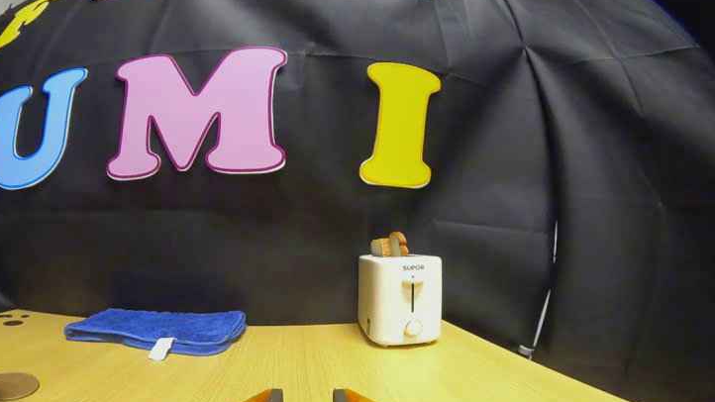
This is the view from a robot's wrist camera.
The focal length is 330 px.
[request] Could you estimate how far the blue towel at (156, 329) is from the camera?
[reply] About 465 millimeters.
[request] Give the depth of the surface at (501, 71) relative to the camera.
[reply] Roughly 654 millimeters.
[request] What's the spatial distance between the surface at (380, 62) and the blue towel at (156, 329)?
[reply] My estimate is 765 millimeters.
